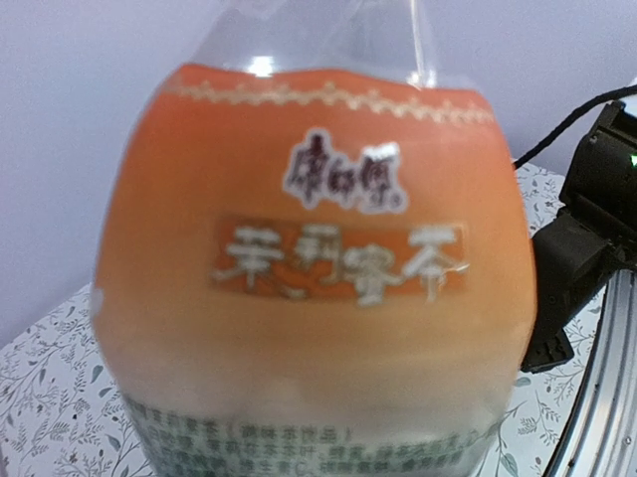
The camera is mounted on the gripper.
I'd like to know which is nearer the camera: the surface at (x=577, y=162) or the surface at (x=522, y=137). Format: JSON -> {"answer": "surface at (x=577, y=162)"}
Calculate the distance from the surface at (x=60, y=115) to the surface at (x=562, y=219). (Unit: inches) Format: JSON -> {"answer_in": 25.4}
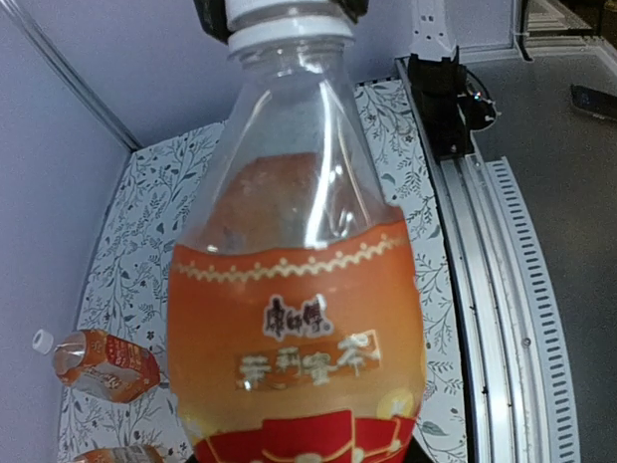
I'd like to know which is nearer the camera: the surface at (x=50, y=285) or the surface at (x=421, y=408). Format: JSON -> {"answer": "surface at (x=421, y=408)"}
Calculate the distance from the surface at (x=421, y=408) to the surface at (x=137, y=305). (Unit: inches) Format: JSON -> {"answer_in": 19.4}
